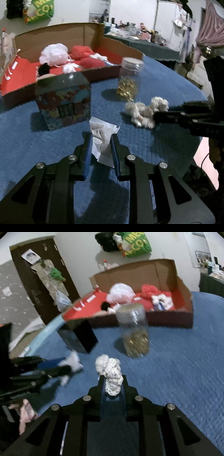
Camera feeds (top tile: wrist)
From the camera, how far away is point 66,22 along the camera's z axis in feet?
2.675

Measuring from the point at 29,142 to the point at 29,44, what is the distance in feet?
1.200

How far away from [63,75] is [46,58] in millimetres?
197

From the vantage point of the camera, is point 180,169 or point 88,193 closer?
point 88,193

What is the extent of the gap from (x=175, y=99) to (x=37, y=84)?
29.9 cm

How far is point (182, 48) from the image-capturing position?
4.976 feet

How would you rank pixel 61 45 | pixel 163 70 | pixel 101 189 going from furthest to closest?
pixel 163 70
pixel 61 45
pixel 101 189

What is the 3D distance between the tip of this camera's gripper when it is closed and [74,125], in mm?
49

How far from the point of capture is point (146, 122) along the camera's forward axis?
0.162 meters

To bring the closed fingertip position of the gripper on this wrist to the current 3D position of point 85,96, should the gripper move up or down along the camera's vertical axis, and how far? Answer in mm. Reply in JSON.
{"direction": "up", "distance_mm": 52}

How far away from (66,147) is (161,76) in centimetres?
36.3

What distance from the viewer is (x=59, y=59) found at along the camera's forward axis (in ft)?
0.838

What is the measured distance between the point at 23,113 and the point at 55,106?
0.317ft

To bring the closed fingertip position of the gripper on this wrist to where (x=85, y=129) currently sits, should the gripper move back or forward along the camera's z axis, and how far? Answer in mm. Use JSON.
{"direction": "forward", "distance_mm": 19}

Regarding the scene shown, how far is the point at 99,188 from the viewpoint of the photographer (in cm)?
9.6

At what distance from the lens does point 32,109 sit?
0.154 meters

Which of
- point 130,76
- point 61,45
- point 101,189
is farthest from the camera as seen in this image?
point 61,45

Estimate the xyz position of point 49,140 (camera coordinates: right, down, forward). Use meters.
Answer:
(-0.086, 0.041, 0.124)

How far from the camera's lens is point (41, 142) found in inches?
4.72

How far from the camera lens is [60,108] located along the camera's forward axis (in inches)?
4.78

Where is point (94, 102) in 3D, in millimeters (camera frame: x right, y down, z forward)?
(-33, -18, 193)

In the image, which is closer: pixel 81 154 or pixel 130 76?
pixel 81 154

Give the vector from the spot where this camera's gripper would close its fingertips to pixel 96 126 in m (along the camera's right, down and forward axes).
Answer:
(-0.006, -0.012, 0.008)

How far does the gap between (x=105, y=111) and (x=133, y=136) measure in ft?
0.208

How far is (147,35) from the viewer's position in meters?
1.220

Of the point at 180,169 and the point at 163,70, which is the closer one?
the point at 180,169

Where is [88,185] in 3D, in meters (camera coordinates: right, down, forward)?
(-0.024, 0.082, 0.096)
